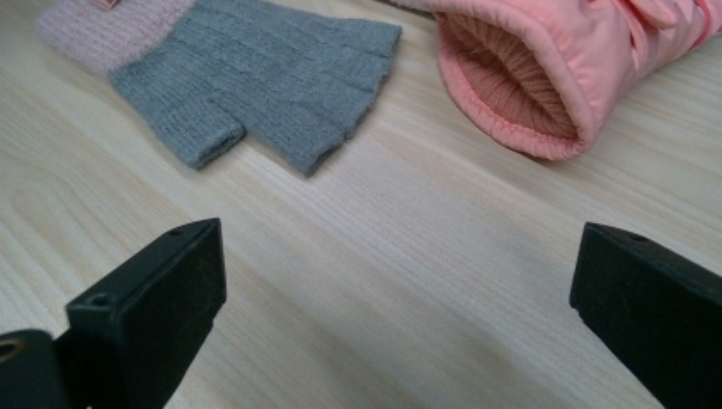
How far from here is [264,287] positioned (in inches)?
5.14

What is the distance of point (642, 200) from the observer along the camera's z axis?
0.473ft

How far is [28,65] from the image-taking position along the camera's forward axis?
185 millimetres

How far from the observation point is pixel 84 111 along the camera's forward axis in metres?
0.170

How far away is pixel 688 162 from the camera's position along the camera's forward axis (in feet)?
0.499

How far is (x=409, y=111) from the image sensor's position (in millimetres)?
168

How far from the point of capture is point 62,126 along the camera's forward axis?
0.166 m

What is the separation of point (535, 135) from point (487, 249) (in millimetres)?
53

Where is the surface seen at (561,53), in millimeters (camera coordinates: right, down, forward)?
(67, -50, 123)

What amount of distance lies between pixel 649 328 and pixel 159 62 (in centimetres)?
20.8

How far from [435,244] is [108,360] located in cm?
10.5

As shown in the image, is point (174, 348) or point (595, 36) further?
point (595, 36)

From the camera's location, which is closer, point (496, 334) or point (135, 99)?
point (496, 334)

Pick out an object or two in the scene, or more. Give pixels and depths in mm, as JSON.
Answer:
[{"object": "pink cuff", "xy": [118, 38], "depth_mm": 195}, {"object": "pink padded glove", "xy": [561, 77], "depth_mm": 123}]

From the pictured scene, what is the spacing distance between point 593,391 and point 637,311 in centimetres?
6.0

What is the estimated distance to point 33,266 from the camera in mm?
135

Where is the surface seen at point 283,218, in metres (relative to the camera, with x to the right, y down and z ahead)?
(-0.030, 0.006, 0.143)

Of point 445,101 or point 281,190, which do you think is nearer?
point 281,190
